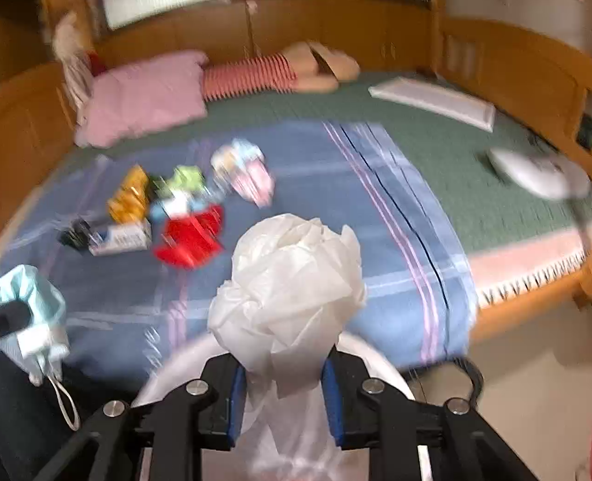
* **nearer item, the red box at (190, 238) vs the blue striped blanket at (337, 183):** The red box
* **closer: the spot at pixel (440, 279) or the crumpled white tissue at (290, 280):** The crumpled white tissue at (290, 280)
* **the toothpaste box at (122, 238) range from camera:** 0.44 m
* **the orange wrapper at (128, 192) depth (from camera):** 0.46 m
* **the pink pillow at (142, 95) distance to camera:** 0.89 m
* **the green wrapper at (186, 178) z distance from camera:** 0.54 m
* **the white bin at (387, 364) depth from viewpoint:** 0.23 m
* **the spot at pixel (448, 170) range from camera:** 0.58 m
